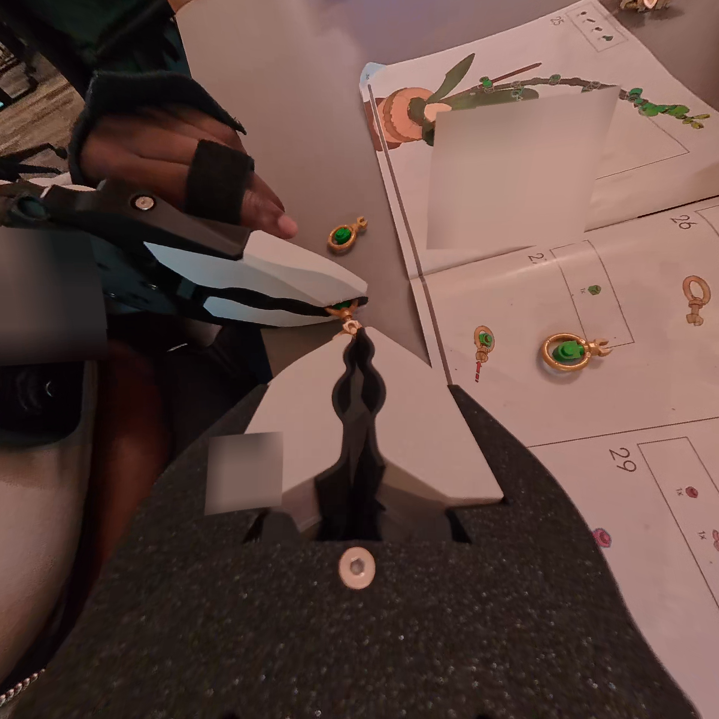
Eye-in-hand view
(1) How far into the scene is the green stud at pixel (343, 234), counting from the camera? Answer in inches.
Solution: 7.4 inches.
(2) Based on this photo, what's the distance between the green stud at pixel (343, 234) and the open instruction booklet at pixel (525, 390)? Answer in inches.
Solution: 5.3 inches.
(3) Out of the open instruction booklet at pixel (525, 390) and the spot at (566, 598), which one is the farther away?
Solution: The open instruction booklet at pixel (525, 390).
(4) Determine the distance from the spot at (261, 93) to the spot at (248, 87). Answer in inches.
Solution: 1.0 inches.
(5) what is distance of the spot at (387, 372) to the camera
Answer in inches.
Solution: 3.9 inches.
